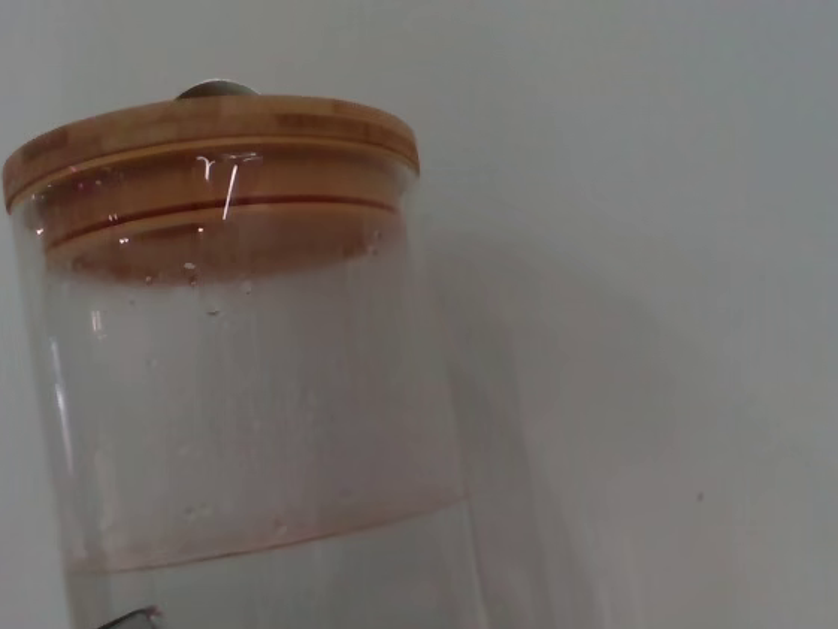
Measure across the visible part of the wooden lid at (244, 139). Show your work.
True size ≈ 13.3 cm
Edge pixels: (5, 163), (405, 124)
Apparent size = √((405 - 5)² + (163 - 124)²) = 402 px
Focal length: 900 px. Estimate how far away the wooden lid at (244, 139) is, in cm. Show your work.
Depth = focal length · true size / apparent size = 900 · 13.3 / 402 = 29.8 cm
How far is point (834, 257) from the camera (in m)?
0.365
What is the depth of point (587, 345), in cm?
40.1
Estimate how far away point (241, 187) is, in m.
0.281
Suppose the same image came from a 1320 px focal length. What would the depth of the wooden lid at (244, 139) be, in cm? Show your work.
Depth = focal length · true size / apparent size = 1320 · 13.3 / 402 = 43.7 cm
